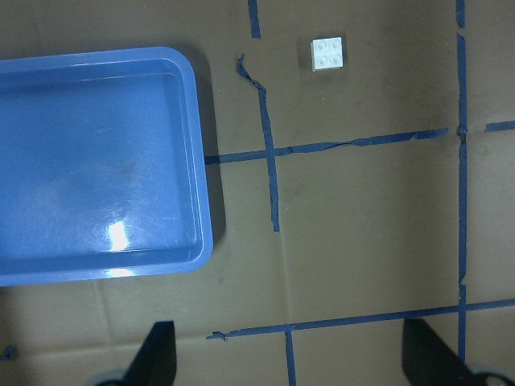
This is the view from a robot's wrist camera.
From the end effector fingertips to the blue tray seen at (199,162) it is 29.9 cm.
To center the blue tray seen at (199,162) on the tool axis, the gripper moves 8.1 cm left and 6.3 cm up.
